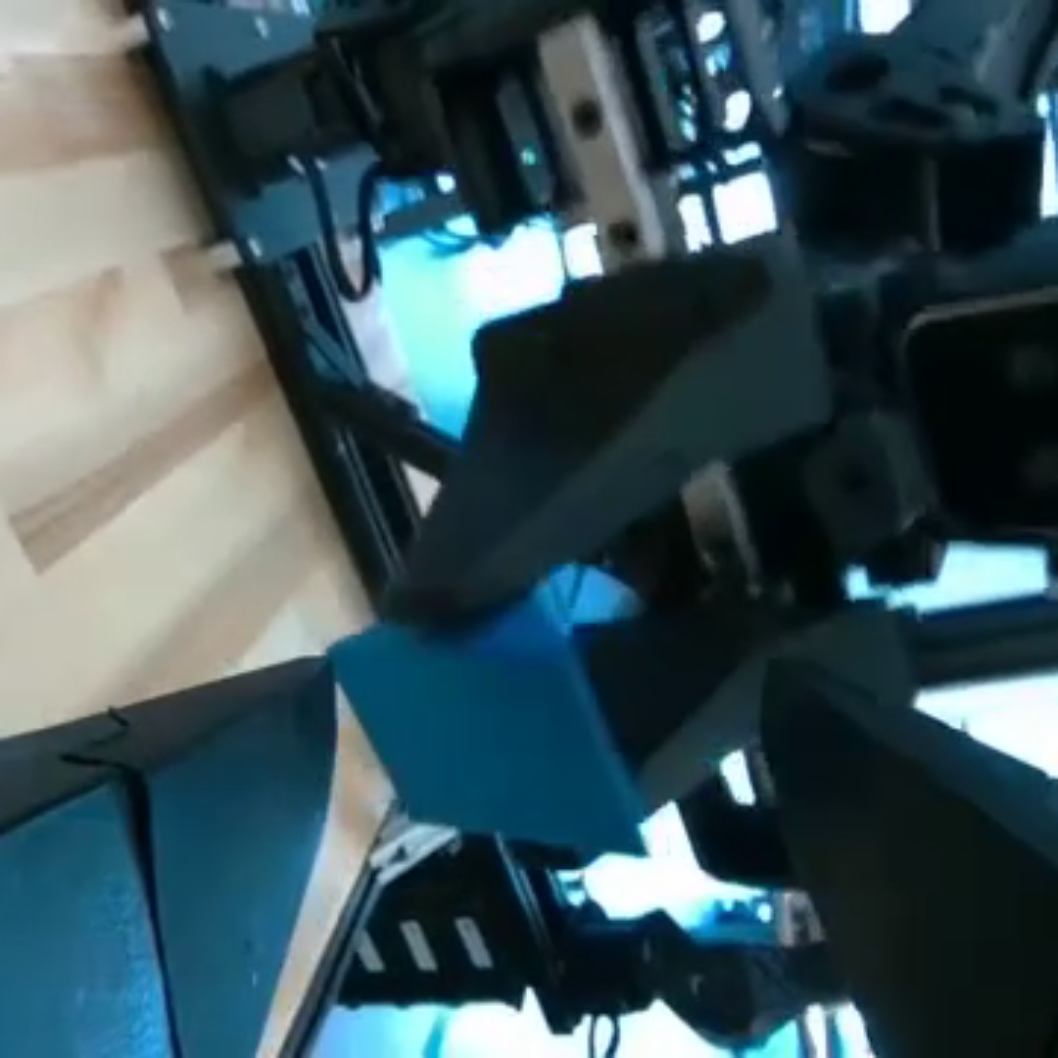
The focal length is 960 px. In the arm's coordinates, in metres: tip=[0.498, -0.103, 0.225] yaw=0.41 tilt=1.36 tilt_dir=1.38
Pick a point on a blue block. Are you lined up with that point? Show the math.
Blue block: pixel (486, 721)
Spot straight below the gripper: (552, 705)
Gap right in the image ≈ 0.004 m
Gap up in the image ≈ 0.002 m
Image right, in the arm's axes = (cos(yaw), sin(yaw)) = (cos(0.41), sin(0.41)) = (0.917, 0.399)
Image up, in the arm's axes = (-sin(yaw), cos(yaw)) = (-0.399, 0.917)
Move = gap right × image right + gap up × image up = 0.004 × (0.917, 0.399) + 0.002 × (-0.399, 0.917) = (0.003, 0.003) m
Goal = tip + move = (0.498, -0.103) + (0.003, 0.003) = (0.501, -0.100) m
Distance to move = √(0.003² + 0.003²) = 0.004 m
Lined up (within 0.02 m)? 0.004 < 0.02, so yes
